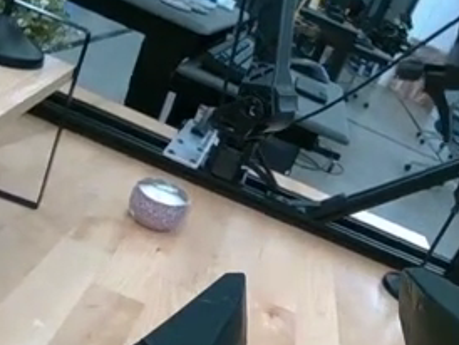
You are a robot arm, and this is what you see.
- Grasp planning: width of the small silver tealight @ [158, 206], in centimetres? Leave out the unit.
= 5.9
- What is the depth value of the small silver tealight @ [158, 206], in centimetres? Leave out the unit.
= 56.2
